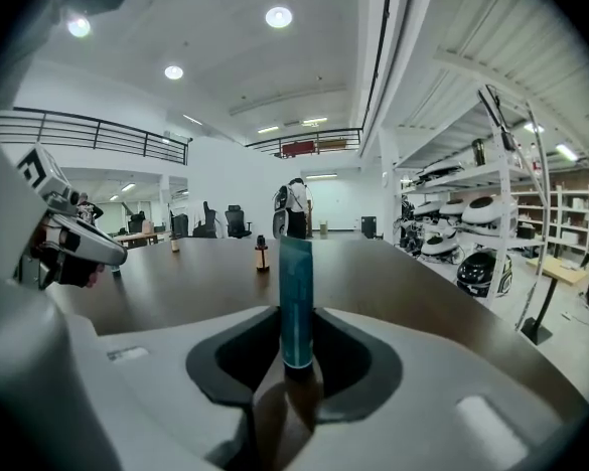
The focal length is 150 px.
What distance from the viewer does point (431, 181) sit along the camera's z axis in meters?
1.061

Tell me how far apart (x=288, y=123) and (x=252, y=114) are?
6.141 ft

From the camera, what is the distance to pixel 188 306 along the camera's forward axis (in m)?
0.192

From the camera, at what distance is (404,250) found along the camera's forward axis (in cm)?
175.8

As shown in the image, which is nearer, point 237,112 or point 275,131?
point 237,112

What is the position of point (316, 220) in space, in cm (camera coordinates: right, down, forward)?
(85.1, -56.0, 576.6)

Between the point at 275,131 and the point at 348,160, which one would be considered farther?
the point at 275,131

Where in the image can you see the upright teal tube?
(296, 285)

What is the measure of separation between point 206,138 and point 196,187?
1.571 metres

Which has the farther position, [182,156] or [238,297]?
[182,156]

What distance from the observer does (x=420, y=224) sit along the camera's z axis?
134.0 centimetres

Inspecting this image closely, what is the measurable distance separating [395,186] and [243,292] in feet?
8.760

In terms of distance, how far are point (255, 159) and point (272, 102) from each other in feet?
13.177

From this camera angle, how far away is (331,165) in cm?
459.3

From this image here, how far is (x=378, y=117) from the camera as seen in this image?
79.55 inches

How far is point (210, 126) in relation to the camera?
5204mm

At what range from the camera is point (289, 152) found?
16.582ft

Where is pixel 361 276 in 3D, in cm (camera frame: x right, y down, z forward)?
(13.6, 8.3, 28.6)
